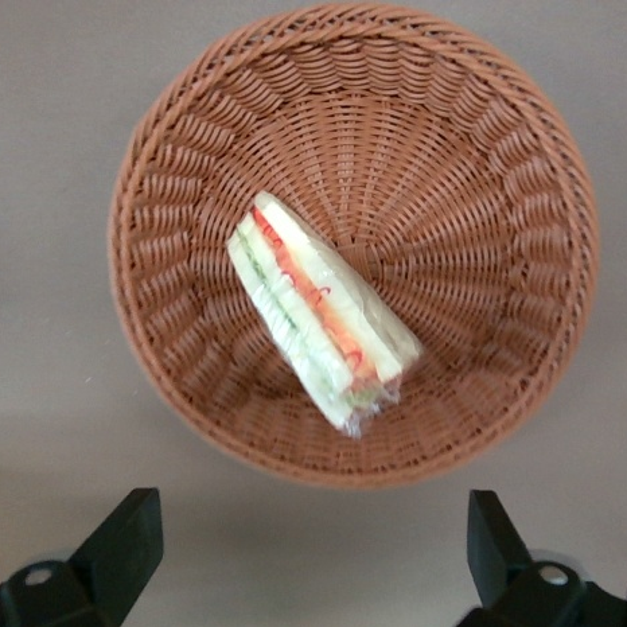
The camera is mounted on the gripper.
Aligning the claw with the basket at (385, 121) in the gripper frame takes 3 centimetres to the right and 15 centimetres up.
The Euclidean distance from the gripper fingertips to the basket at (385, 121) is 25 centimetres.
